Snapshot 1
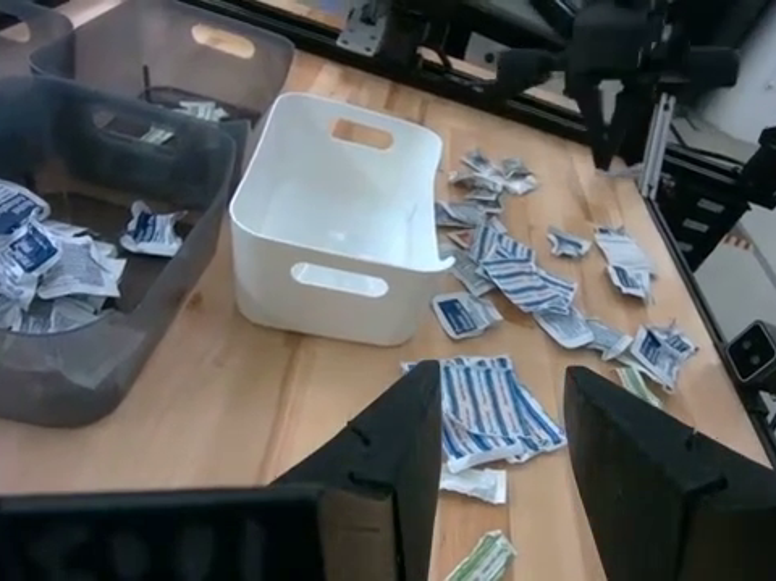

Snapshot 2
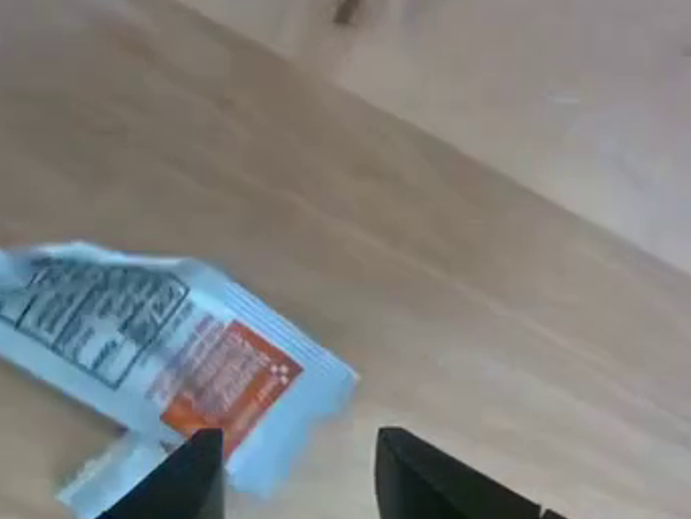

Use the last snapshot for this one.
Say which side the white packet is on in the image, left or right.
left
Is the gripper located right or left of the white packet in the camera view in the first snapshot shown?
right
